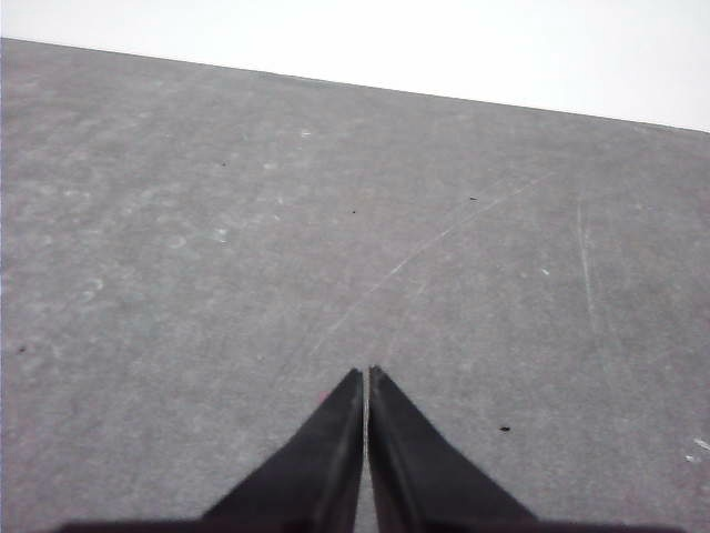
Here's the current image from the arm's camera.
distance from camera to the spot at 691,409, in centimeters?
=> 28 centimeters
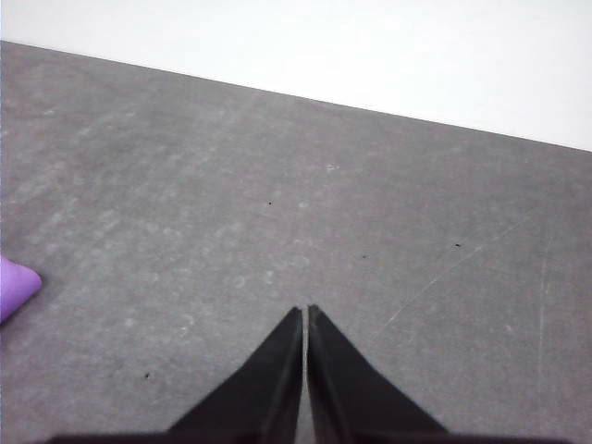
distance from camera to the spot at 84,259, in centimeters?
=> 42 centimeters
